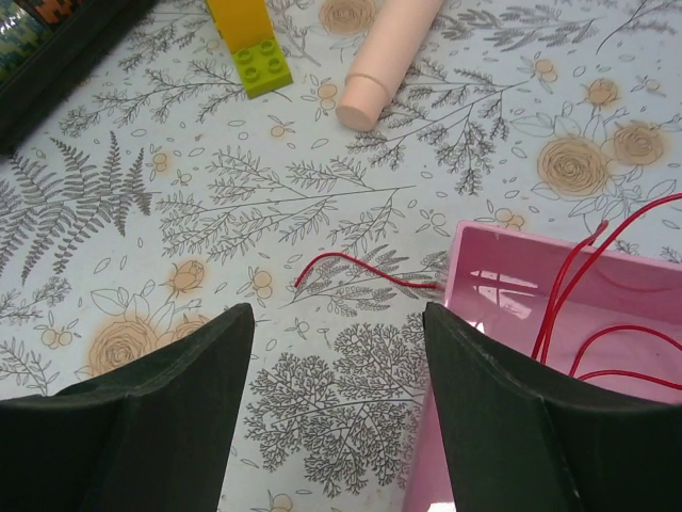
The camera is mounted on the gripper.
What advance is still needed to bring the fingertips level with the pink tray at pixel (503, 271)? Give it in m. 0.047
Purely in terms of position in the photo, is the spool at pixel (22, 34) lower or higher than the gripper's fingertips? higher
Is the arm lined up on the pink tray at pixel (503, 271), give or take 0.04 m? nope
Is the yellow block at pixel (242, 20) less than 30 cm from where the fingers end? yep
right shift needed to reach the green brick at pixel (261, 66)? nope
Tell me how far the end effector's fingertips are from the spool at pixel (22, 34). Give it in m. 0.278
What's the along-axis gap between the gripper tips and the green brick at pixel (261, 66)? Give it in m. 0.190
